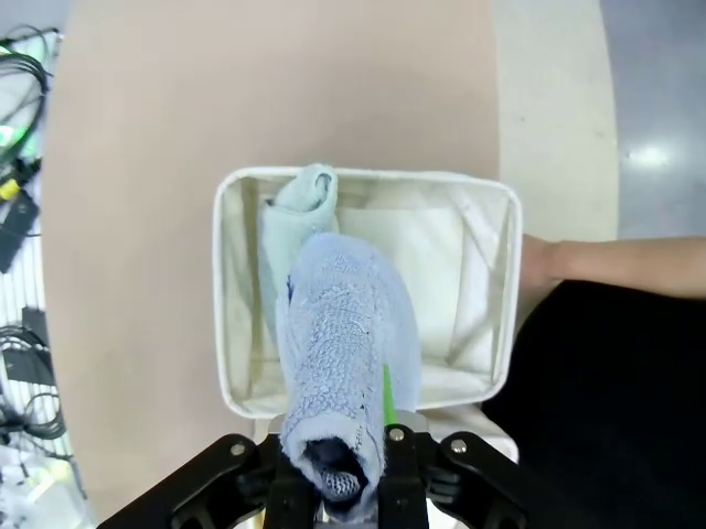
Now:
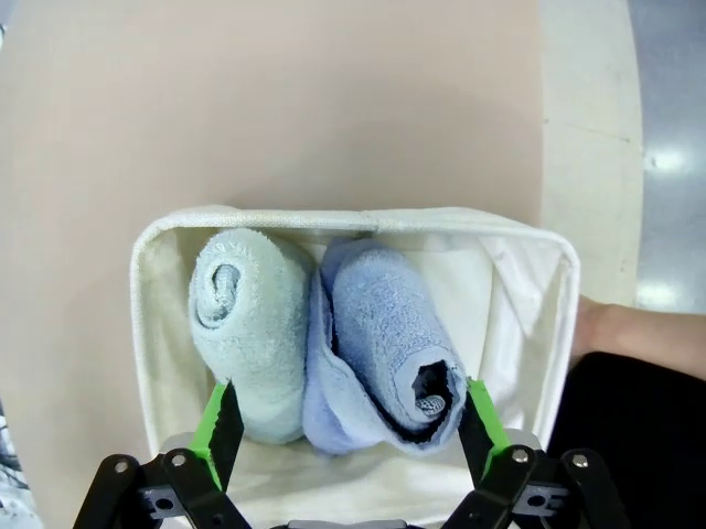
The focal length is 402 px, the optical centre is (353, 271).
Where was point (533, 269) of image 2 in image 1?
[490, 215]
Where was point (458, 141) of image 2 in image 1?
[433, 128]
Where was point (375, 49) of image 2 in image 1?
[370, 61]
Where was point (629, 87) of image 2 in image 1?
[602, 84]
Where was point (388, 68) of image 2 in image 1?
[380, 76]
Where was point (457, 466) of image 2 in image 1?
[443, 370]
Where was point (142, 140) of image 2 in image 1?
[195, 129]
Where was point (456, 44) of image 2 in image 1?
[430, 56]
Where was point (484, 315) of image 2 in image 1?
[459, 258]
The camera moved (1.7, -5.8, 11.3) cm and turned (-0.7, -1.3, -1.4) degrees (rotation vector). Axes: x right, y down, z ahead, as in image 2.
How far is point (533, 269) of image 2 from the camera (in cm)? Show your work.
In image 1: (490, 215)
Lens distortion: too large to triangulate
Depth ~ 28.9 cm
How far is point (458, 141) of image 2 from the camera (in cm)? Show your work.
In image 1: (433, 128)
Lens distortion: too large to triangulate
Depth ~ 33.7 cm
